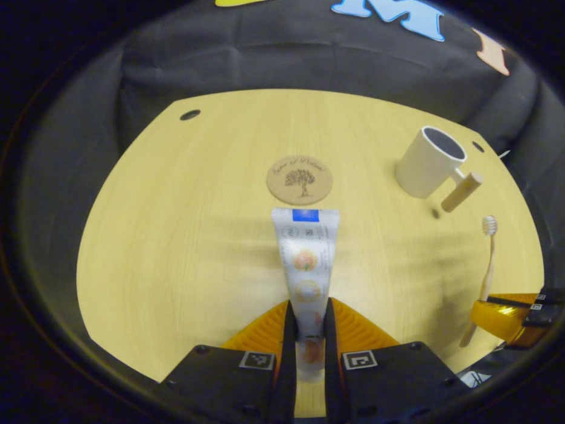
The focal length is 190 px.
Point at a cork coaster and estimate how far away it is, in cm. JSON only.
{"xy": [311, 183], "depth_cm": 27.8}
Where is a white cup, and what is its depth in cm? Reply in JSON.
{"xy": [434, 157], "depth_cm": 22.1}
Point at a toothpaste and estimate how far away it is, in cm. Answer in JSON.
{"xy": [305, 227], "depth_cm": 9.7}
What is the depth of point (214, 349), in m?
0.06
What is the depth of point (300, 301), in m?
0.10
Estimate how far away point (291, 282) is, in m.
0.10
